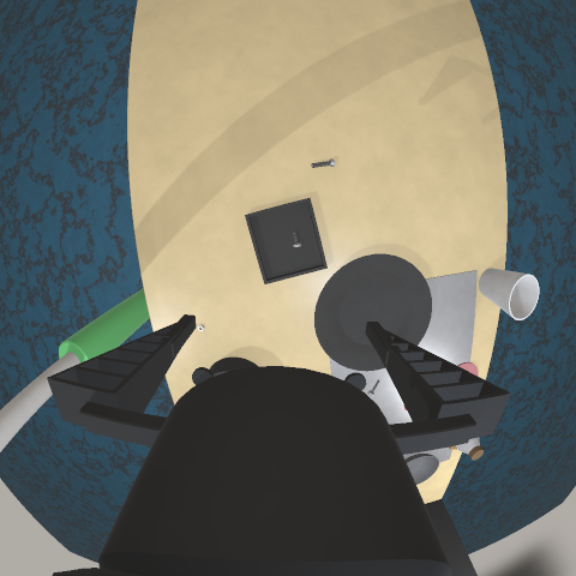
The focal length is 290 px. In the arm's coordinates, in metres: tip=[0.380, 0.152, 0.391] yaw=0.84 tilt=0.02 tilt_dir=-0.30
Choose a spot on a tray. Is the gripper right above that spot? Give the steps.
Tray: pixel (280, 240)
Where the gripper would land: (282, 248)
Offset right in the image ≈ -0.004 m
Offset up in the image ≈ 0.012 m
Image right, in the arm's axes = (cos(yaw), sin(yaw)) = (cos(0.84), sin(0.84)) = (0.667, 0.745)
Image up, in the arm's axes = (-sin(yaw), cos(yaw)) = (-0.745, 0.667)
Move = offset right * image right + offset up * image up = -0.004 * (0.667, 0.745) + 0.012 * (-0.745, 0.667) = (-0.012, 0.005) m
Goal = tip + move = (0.380, 0.152) + (-0.012, 0.005) = (0.368, 0.157) m
Distance to move = sqrt((-0.012)^2 + 0.005^2) = 0.013 m
Lined up (within 0.02 m)? 0.013 < 0.02, so yes
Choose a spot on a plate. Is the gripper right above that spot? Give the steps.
Plate: pixel (371, 299)
Where the gripper would land: (282, 248)
Offset right in the image ≈ 0.150 m
Offset up in the image ≈ -0.076 m
Image right, in the arm's axes = (cos(yaw), sin(yaw)) = (cos(0.84), sin(0.84)) = (0.667, 0.745)
Image up, in the arm's axes = (-sin(yaw), cos(yaw)) = (-0.745, 0.667)
Move = offset right * image right + offset up * image up = 0.150 * (0.667, 0.745) + (-0.076) * (-0.745, 0.667) = (0.157, 0.061) m
Goal = tip + move = (0.380, 0.152) + (0.157, 0.061) = (0.537, 0.213) m
Distance to move = sqrt(0.157^2 + 0.061^2) = 0.168 m
Lined up (within 0.02 m)? 0.168 >= 0.02, so no
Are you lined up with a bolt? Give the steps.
Bolt: pixel (324, 163)
Where the gripper would land: (282, 248)
Offset right in the image ≈ 0.058 m
Offset up in the image ≈ 0.134 m
Image right, in the arm's axes = (cos(yaw), sin(yaw)) = (cos(0.84), sin(0.84)) = (0.667, 0.745)
Image up, in the arm's axes = (-sin(yaw), cos(yaw)) = (-0.745, 0.667)
Move = offset right * image right + offset up * image up = 0.058 * (0.667, 0.745) + 0.134 * (-0.745, 0.667) = (-0.061, 0.133) m
Goal = tip + move = (0.380, 0.152) + (-0.061, 0.133) = (0.319, 0.285) m
Distance to move = sqrt((-0.061)^2 + 0.133^2) = 0.146 m
Lined up (within 0.02 m)? 0.146 >= 0.02, so no
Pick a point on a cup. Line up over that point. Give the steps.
Cup: pixel (503, 287)
Where the gripper would land: (282, 248)
Offset right in the image ≈ 0.363 m
Offset up in the image ≈ -0.026 m
Image right, in the arm's axes = (cos(yaw), sin(yaw)) = (cos(0.84), sin(0.84)) = (0.667, 0.745)
Image up, in the arm's axes = (-sin(yaw), cos(yaw)) = (-0.745, 0.667)
Move = offset right * image right + offset up * image up = 0.363 * (0.667, 0.745) + (-0.026) * (-0.745, 0.667) = (0.261, 0.253) m
Goal = tip + move = (0.380, 0.152) + (0.261, 0.253) = (0.641, 0.405) m
Distance to move = sqrt(0.261^2 + 0.253^2) = 0.363 m
Lined up already (within 0.02 m)? 0.363 >= 0.02, so no
